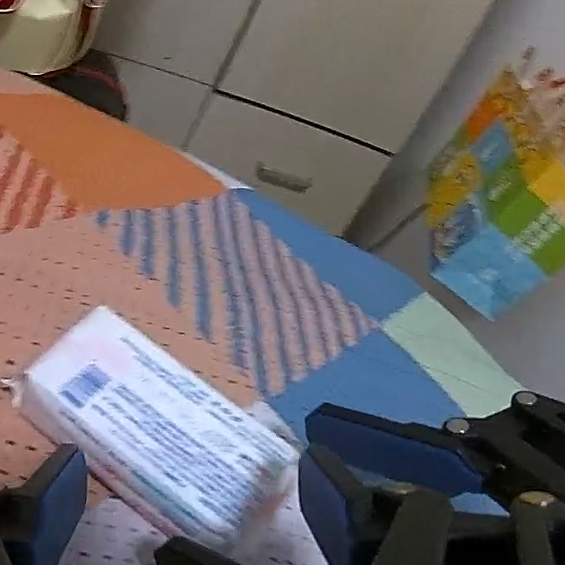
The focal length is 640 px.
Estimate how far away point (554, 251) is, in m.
0.587
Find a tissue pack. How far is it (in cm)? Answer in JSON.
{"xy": [156, 432], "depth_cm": 17.7}
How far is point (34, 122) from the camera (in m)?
0.330
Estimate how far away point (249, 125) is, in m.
0.946
